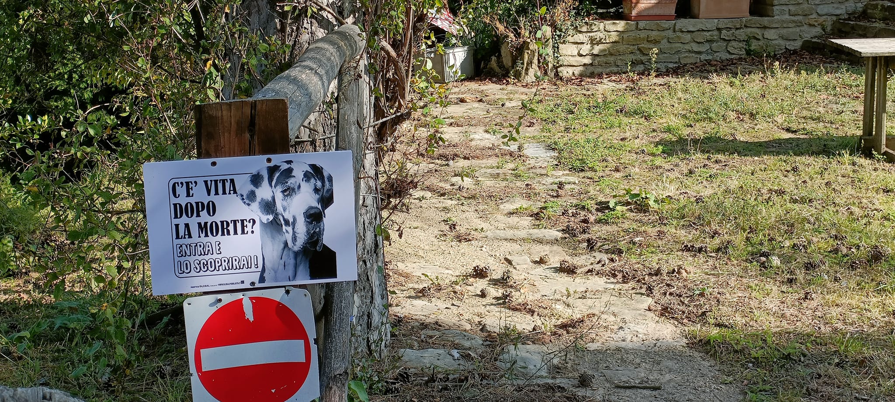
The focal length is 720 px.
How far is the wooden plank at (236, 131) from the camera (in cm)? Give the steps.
Edges: (196, 130), (288, 124)
Physical span ≈ 17.5 cm
Span in the image = sqrt((288 - 196)^2 + (130 - 124)^2) = 92 px
Distance from the camera = focal length * physical span / span in the image = 720 * 17.5 / 92 = 137.0 cm
